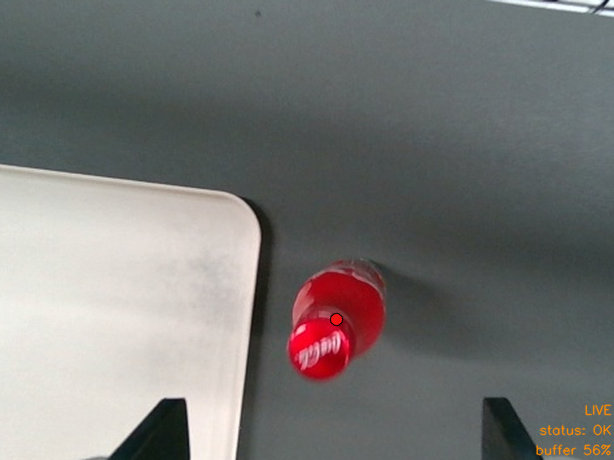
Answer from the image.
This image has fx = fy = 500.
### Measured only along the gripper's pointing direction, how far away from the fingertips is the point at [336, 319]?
5.7 cm

